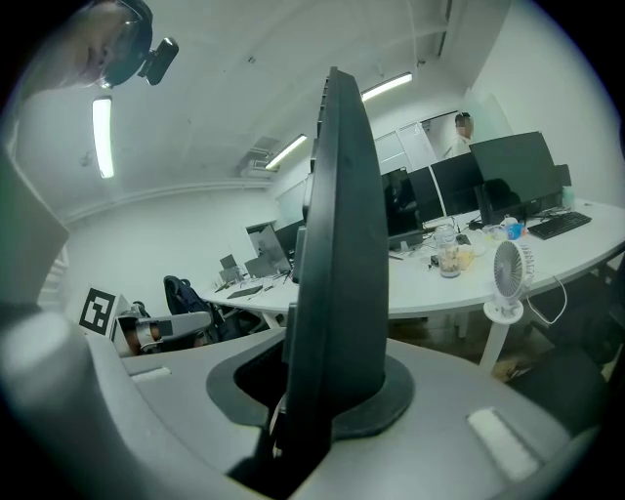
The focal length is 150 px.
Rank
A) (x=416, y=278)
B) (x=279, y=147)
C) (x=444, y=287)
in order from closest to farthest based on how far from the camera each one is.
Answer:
(x=444, y=287), (x=416, y=278), (x=279, y=147)

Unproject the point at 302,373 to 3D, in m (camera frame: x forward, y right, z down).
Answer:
(0.049, -0.004, 0.049)

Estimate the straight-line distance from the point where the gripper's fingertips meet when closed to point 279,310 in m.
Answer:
0.757

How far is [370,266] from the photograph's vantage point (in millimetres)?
59

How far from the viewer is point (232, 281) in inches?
90.09

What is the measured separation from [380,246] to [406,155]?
3.550 meters

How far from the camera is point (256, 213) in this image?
393.1 centimetres

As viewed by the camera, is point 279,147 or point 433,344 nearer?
point 433,344

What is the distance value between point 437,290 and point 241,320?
163.6 cm

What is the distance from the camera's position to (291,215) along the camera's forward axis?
4321 millimetres

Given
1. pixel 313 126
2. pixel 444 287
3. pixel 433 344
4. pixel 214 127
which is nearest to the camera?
pixel 444 287

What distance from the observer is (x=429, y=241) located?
2.529 ft

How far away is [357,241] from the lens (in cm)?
6.0

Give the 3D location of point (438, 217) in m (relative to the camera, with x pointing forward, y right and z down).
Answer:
(0.867, 0.918, -0.251)

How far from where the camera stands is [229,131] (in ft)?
7.350

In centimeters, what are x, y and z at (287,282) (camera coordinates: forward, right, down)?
(117.0, -20.5, 25.2)

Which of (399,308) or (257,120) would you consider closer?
(399,308)

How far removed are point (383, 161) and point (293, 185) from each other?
2.396 m

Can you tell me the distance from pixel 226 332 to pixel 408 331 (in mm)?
1840

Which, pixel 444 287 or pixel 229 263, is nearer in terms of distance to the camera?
pixel 444 287

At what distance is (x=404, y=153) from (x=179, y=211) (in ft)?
15.944

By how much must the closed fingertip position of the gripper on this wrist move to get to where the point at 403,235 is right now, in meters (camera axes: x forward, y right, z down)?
(0.650, 0.523, -0.143)

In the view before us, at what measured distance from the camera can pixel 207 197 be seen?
2973mm

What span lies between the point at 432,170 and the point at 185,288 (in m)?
2.236

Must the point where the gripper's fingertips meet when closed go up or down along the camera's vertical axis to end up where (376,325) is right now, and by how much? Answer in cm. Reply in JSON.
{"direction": "up", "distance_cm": 2.3}

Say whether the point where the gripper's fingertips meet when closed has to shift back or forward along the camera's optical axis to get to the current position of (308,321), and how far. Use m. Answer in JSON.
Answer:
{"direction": "back", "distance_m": 0.052}

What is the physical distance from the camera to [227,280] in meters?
2.461
